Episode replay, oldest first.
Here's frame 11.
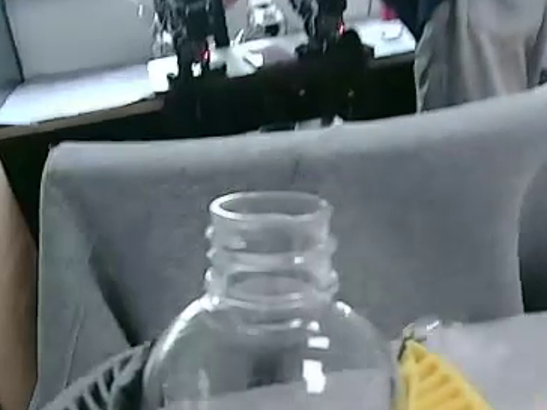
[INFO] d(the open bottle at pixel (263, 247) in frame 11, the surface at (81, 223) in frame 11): 45 cm
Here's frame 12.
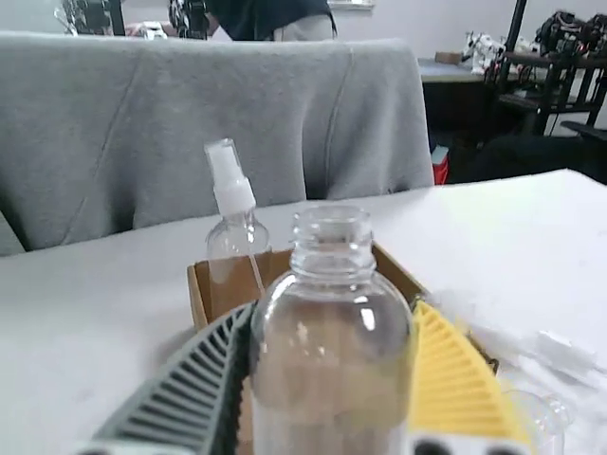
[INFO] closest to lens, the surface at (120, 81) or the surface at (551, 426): the surface at (551, 426)
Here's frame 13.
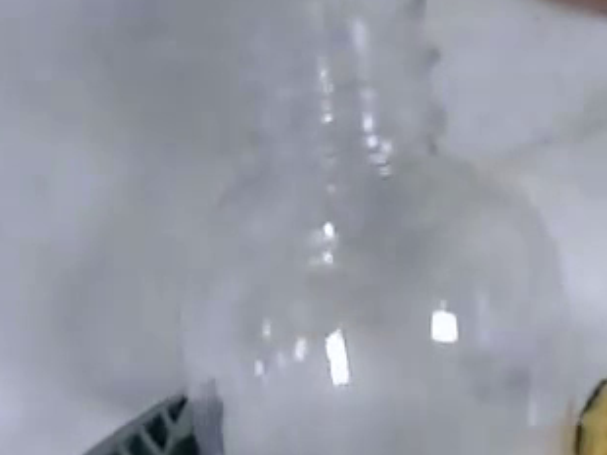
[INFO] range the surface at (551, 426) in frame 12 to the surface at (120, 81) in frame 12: 44 cm
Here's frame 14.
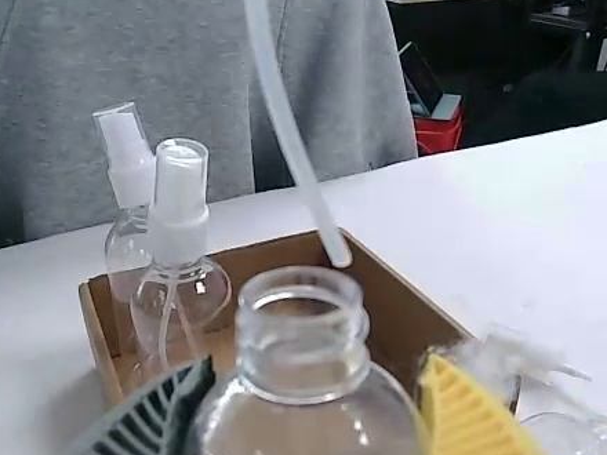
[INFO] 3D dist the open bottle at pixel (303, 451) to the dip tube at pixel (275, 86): 45 cm
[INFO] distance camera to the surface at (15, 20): 42 cm
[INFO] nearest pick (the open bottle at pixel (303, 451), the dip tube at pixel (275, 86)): the open bottle
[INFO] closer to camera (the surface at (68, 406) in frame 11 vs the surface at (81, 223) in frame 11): the surface at (68, 406) in frame 11
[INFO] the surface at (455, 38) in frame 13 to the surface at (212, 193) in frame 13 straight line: 4 cm
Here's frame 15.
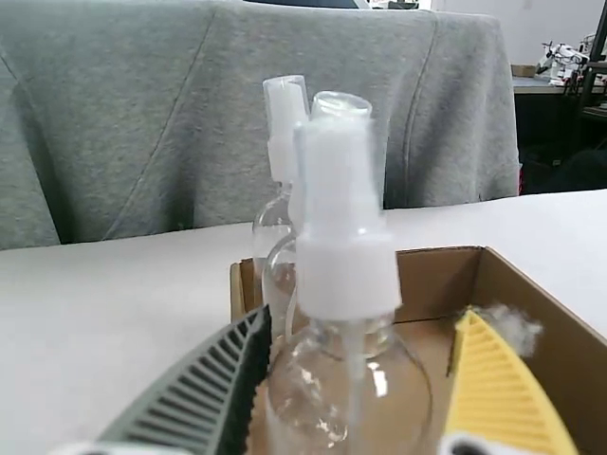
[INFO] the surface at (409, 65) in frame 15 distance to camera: 40 cm
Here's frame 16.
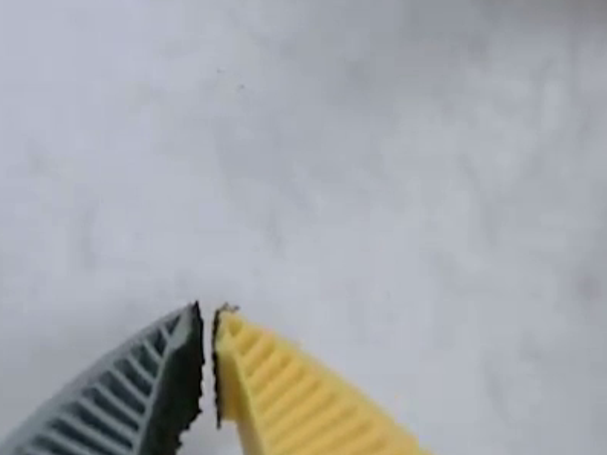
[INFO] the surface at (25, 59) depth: 18 cm
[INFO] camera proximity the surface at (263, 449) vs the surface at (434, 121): the surface at (263, 449)
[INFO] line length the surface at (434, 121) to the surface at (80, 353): 10 cm
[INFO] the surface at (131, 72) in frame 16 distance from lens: 17 cm
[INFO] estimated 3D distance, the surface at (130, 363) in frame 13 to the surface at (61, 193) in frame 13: 3 cm
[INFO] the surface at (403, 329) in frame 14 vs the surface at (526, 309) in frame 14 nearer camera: the surface at (403, 329) in frame 14
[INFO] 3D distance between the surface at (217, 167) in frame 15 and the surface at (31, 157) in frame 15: 16 cm
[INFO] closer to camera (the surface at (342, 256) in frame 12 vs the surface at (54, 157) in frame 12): the surface at (342, 256) in frame 12
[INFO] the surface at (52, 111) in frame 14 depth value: 46 cm
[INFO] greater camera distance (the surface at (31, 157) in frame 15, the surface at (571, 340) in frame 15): the surface at (31, 157) in frame 15
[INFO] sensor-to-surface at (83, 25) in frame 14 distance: 44 cm
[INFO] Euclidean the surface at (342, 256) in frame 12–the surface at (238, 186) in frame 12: 19 cm
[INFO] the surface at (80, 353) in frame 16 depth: 16 cm
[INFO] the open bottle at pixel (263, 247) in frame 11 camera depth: 10 cm
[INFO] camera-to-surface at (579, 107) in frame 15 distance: 175 cm
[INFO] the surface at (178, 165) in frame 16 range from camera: 17 cm
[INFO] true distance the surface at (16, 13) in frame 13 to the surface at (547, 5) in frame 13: 7 cm
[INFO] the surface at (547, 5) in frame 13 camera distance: 11 cm
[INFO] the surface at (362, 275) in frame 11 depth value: 55 cm
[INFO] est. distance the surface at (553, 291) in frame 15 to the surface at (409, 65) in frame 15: 23 cm
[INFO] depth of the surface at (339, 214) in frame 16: 16 cm
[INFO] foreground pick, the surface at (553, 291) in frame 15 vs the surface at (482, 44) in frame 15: the surface at (553, 291) in frame 15
